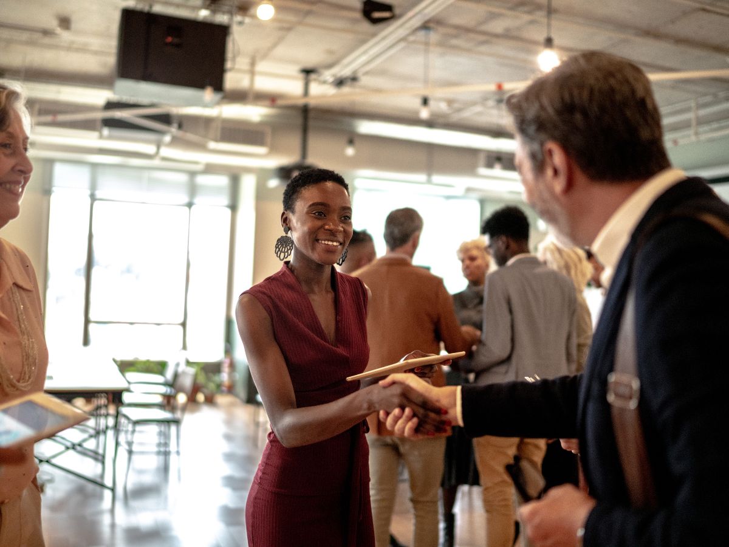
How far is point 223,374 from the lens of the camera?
11.4m

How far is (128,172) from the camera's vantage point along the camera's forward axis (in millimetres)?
10992

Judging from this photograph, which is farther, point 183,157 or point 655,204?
point 183,157

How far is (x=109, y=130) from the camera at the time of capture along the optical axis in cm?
846

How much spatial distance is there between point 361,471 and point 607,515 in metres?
1.16

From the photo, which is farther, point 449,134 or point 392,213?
point 449,134

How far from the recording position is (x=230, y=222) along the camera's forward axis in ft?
38.9

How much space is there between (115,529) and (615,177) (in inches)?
181

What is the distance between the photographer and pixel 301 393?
1.94 metres

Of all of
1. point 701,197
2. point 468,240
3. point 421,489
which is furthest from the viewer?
point 468,240

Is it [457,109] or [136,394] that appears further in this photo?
[457,109]

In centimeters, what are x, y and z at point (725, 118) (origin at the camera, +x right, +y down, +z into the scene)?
(495, -212, 985)

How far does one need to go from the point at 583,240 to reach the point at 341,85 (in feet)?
27.1

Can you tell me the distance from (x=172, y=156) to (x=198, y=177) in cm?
124

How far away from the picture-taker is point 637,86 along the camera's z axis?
1.06m

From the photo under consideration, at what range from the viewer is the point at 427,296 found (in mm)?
3279

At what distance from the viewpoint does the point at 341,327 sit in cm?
206

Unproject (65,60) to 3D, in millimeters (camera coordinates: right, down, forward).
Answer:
(-3532, -2519, 8484)

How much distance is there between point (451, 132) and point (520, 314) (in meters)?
7.84

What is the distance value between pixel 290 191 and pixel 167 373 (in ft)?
21.2

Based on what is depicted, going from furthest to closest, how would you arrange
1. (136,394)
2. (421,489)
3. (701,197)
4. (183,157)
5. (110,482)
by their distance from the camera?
(183,157)
(136,394)
(110,482)
(421,489)
(701,197)

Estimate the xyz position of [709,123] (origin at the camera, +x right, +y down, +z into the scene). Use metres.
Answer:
(4.88, -2.12, 10.12)

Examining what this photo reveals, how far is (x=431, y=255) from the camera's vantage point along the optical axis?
12578 millimetres
